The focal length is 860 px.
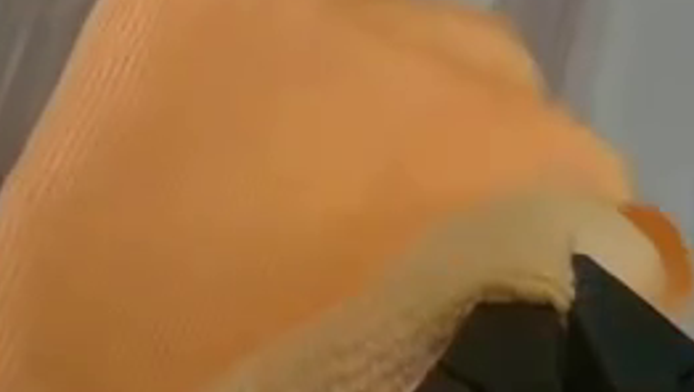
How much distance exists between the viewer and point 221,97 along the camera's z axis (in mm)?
216

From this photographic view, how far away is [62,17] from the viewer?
0.217 metres

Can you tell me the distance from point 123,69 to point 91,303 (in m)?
0.055

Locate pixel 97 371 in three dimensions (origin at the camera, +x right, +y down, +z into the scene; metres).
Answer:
(-0.053, 0.037, 0.194)

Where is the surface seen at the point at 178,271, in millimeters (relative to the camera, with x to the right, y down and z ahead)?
(-38, 17, 204)

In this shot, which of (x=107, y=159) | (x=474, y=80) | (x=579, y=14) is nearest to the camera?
(x=107, y=159)

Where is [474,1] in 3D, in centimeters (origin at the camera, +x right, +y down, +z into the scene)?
(4.0, -6.0, 26.1)

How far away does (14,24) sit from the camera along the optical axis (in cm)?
21.3

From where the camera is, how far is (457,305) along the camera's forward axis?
100 mm

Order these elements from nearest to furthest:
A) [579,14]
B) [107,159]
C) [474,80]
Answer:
[107,159], [474,80], [579,14]

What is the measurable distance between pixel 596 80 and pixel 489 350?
213 mm

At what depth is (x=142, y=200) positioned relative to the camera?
0.206 meters

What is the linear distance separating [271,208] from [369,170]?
0.027 metres

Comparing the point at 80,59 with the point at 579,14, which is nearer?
the point at 80,59

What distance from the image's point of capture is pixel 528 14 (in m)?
0.267

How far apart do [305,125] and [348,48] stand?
0.025 meters

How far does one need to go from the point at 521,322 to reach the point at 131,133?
14.4 cm

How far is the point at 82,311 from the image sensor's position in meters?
0.197

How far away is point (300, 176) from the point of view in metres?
0.216

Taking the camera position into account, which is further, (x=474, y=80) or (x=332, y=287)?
(x=474, y=80)

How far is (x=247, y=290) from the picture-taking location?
0.675 ft

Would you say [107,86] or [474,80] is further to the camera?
[474,80]
